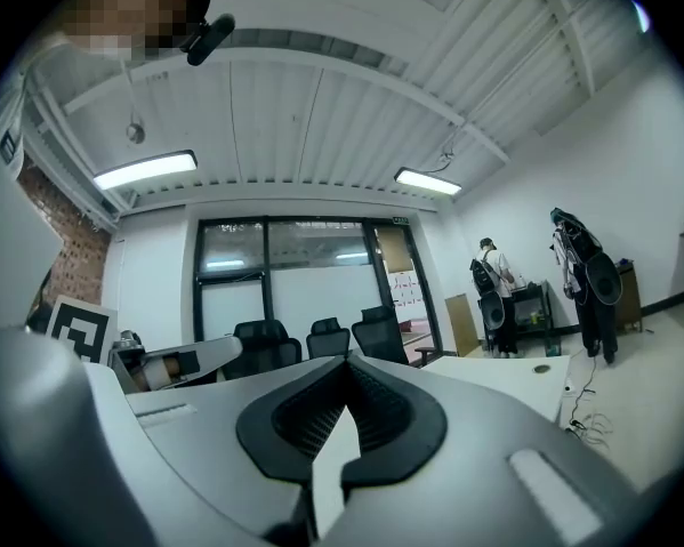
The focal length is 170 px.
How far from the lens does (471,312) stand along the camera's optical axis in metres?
2.58

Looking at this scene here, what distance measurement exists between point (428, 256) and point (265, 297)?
2601 millimetres

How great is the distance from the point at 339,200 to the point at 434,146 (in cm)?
148.6

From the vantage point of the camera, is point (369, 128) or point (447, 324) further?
point (447, 324)

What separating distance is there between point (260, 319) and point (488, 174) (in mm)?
4004

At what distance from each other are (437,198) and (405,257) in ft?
4.79

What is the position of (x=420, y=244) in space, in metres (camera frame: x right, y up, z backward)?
(1.406, 0.511, -2.884)

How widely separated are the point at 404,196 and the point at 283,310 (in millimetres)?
2669

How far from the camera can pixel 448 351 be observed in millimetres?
2445

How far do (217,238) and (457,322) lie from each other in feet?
12.52

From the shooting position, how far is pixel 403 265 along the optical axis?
280.5cm

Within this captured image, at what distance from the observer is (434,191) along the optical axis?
275.8cm

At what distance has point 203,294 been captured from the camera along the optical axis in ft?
5.82

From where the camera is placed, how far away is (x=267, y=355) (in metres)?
0.94

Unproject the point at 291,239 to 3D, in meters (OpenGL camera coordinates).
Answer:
(-0.715, 0.487, -2.372)

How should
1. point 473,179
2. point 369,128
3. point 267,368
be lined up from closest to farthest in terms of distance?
1. point 267,368
2. point 369,128
3. point 473,179

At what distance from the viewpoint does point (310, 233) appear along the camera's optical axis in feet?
8.17

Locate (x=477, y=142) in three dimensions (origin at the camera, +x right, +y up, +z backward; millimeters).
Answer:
(1820, 1776, -1598)

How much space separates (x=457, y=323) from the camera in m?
2.41

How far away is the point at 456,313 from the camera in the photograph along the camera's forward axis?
246.7 centimetres

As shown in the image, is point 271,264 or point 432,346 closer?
point 271,264

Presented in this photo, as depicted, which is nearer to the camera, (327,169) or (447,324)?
(327,169)

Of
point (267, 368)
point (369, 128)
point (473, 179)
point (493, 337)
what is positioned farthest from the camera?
point (473, 179)
